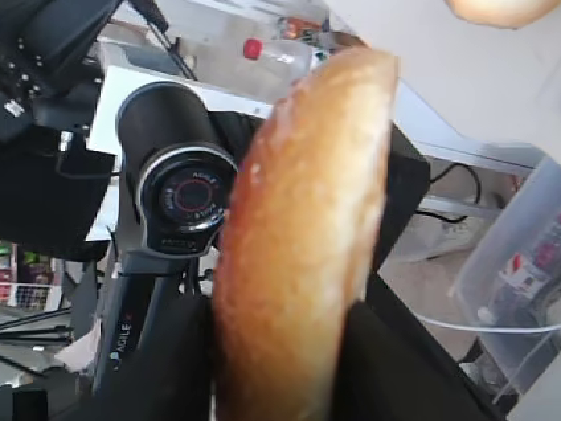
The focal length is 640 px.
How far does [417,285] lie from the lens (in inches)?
60.61

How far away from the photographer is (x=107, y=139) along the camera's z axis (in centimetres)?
94.6

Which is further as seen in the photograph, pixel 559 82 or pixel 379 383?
pixel 559 82

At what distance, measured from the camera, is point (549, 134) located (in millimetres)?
308

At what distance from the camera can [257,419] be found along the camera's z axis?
10.8 centimetres

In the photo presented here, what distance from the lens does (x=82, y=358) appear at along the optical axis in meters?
0.492

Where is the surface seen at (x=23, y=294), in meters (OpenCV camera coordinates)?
(-1.438, 0.469, 3.607)

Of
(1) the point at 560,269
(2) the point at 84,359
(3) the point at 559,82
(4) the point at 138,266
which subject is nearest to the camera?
(3) the point at 559,82

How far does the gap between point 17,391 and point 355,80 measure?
0.500m

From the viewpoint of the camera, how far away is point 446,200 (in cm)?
137.7

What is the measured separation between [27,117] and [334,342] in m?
0.231

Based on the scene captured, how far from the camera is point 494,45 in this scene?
13.72 inches

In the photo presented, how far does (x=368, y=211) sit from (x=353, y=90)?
0.064ft

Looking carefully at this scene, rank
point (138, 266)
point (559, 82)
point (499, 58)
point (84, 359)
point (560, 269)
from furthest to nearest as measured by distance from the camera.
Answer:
point (560, 269) → point (84, 359) → point (138, 266) → point (499, 58) → point (559, 82)

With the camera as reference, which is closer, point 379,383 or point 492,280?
point 379,383

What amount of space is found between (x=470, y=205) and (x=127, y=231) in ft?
3.595

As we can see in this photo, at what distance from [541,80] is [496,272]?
718 mm

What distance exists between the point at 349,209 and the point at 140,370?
0.122 feet

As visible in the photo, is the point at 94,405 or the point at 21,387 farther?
the point at 21,387

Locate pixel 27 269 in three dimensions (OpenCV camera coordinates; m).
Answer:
(-1.475, 0.343, 3.754)

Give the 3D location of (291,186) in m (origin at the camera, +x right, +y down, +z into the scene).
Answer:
(0.002, -0.004, 0.097)

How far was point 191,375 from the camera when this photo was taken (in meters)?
0.097

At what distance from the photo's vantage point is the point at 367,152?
0.098 m
